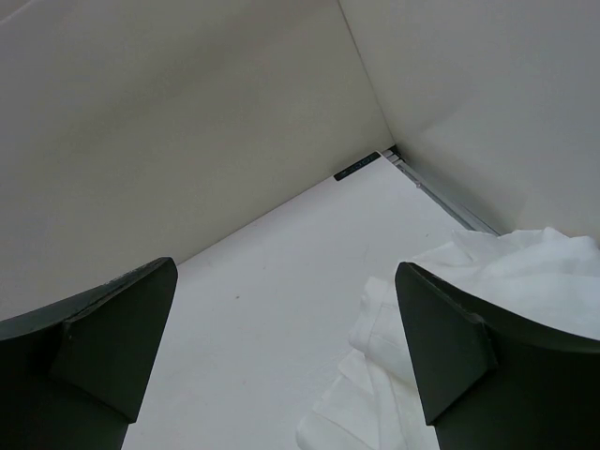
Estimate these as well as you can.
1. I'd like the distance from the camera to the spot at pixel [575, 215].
~38.8 cm
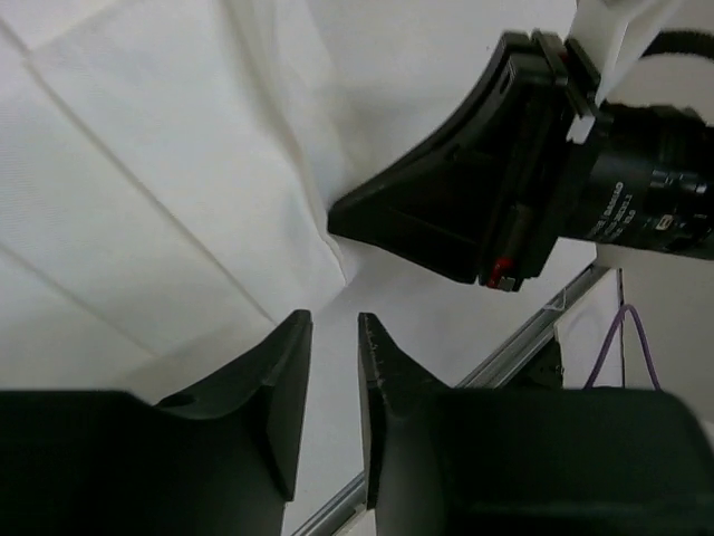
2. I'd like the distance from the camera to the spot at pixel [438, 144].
~21.0 cm
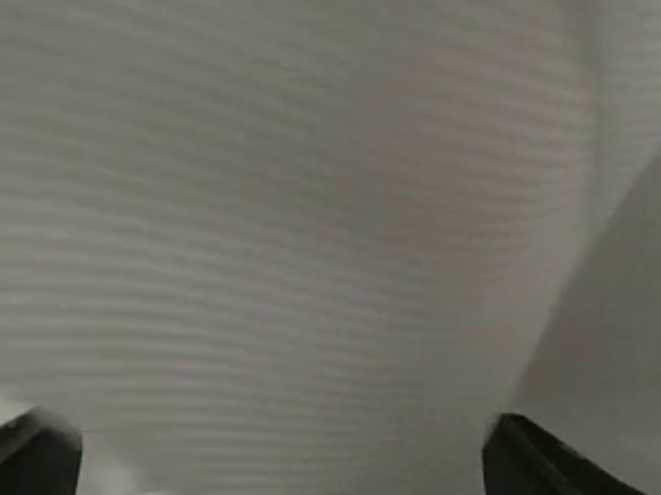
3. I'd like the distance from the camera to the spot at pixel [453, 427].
~15.5 cm
